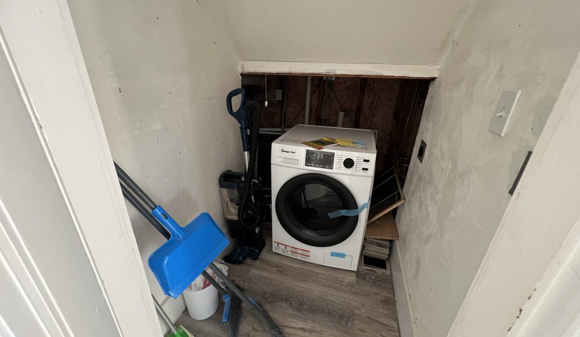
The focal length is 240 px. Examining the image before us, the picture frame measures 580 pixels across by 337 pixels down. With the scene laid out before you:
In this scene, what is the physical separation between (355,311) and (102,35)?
1.62 m

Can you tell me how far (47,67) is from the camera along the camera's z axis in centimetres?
39

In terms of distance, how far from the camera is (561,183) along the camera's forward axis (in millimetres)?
334

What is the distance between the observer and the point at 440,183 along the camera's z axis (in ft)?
3.35

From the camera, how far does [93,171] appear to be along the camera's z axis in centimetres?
49

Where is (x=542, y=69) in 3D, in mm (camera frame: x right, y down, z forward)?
(572, -224, 537)

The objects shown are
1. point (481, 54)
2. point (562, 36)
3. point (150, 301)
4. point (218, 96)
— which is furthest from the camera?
point (218, 96)

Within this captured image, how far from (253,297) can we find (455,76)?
1508 millimetres

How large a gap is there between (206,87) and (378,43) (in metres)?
0.94

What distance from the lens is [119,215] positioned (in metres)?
0.56

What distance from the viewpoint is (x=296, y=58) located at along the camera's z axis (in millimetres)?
1450

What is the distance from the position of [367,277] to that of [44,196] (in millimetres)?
1567

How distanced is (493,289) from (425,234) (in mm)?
694

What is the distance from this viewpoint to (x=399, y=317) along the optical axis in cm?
125

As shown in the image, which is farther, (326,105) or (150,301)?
(326,105)

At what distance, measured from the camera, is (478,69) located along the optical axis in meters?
0.84

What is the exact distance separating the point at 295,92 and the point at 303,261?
1.41 metres

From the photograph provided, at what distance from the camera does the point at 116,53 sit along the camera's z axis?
31.0 inches

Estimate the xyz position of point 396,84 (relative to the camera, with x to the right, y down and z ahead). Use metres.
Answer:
(0.86, -0.68, 1.90)

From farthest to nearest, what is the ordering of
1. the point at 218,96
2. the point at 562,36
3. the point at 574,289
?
the point at 218,96, the point at 562,36, the point at 574,289

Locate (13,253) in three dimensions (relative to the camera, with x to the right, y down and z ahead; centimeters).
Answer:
(-43, 13, 37)

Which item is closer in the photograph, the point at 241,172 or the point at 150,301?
the point at 150,301

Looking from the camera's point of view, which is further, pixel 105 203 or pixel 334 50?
pixel 334 50
